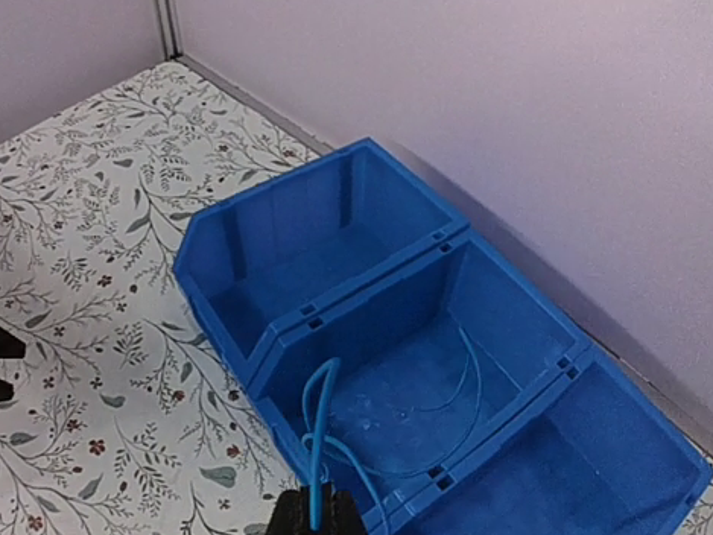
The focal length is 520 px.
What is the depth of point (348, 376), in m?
0.475
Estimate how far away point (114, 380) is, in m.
0.476
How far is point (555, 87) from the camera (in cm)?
40.6
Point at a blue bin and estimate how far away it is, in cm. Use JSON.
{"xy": [274, 254], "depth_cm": 55.2}
